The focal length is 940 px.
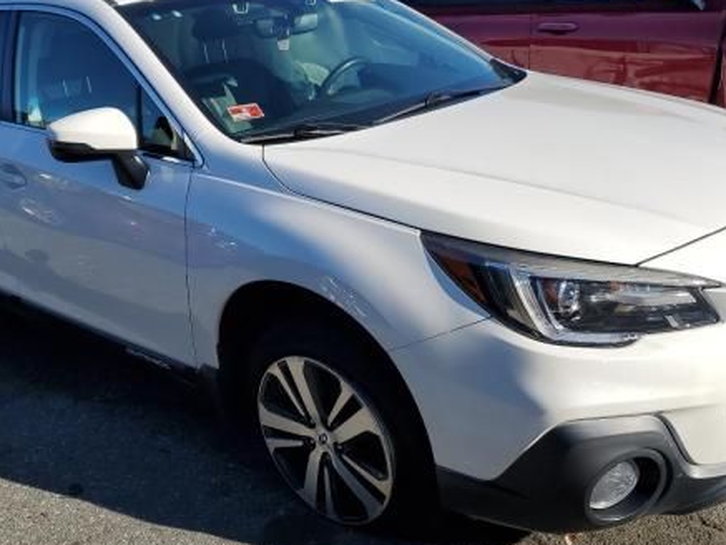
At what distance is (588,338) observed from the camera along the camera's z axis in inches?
86.9

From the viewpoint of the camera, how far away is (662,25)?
5.38 meters

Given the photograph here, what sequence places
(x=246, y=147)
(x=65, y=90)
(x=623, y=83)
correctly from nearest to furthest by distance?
(x=246, y=147) → (x=65, y=90) → (x=623, y=83)

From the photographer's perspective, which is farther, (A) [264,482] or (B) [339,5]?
(B) [339,5]

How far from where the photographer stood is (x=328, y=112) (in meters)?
3.15

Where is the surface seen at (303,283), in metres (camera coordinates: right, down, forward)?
(-0.16, 0.03, 2.56)

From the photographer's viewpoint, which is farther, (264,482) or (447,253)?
(264,482)

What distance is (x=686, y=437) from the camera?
7.40ft

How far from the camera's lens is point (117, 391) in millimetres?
4031

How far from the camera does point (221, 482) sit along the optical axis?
10.6ft

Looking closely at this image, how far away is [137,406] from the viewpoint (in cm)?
387

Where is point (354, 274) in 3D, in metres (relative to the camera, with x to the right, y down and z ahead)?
(-0.02, 0.01, 2.44)

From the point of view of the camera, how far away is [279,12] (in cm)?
359

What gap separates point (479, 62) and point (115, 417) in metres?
2.10

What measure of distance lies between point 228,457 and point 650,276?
5.88 ft

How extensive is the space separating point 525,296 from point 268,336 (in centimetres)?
90

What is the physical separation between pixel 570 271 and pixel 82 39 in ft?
6.77

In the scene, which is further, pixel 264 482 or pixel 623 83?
pixel 623 83

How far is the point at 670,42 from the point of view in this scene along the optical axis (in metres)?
5.35

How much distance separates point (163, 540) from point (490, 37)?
13.7 feet

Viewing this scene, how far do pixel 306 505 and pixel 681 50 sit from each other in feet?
11.9

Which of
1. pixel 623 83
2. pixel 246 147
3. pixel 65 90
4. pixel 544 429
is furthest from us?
pixel 623 83

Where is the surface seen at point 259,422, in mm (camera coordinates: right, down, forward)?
(-337, 491, 3042)
